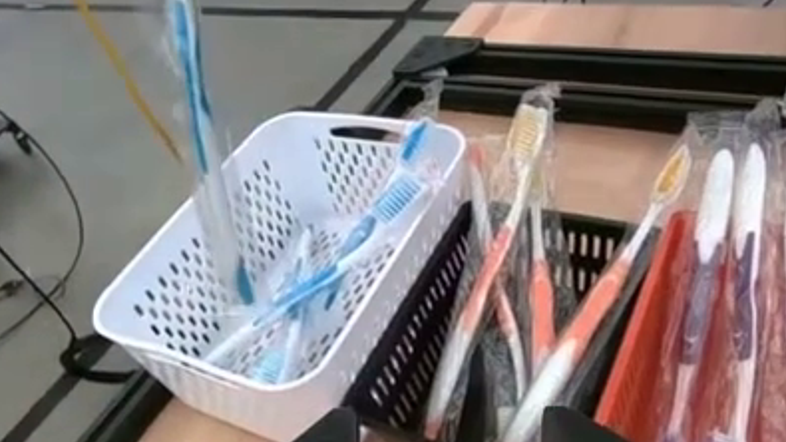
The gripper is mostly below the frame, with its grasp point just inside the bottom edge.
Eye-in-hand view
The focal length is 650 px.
To grab the white basket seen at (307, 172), do I steer left or right? Tell me briefly.
Left.
Tell me the along-axis distance from the gripper's tips to the white basket. (in cm) Tell me briefly.
I'd say 35.2 centimeters.
